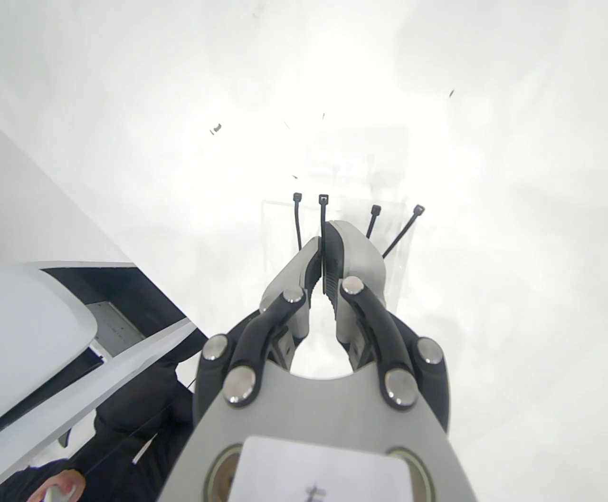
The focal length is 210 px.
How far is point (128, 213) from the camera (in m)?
0.231
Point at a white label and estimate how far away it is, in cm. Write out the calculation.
Pixel: (275, 469)
Edges: (237, 469), (408, 469)
Size in pixels = 408 − 237 = 171 px
Real size ≈ 3.4 cm
Distance = focal length × real size ÷ size in pixels = 210 × 3.4 ÷ 171 = 4.2 cm
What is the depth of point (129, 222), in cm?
23.5
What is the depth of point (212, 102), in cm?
16.3
